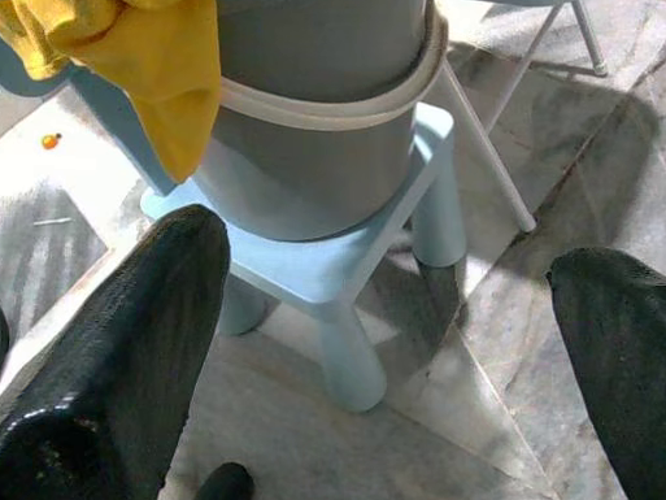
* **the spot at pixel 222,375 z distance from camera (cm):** 79.1
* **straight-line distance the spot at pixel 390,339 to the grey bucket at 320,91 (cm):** 49.3
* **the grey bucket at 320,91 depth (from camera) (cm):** 36.1
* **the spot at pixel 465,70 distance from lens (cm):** 104.4
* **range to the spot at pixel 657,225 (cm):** 80.8
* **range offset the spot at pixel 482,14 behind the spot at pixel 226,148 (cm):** 70.7
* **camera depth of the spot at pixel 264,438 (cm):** 73.4
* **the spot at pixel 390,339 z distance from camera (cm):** 77.9
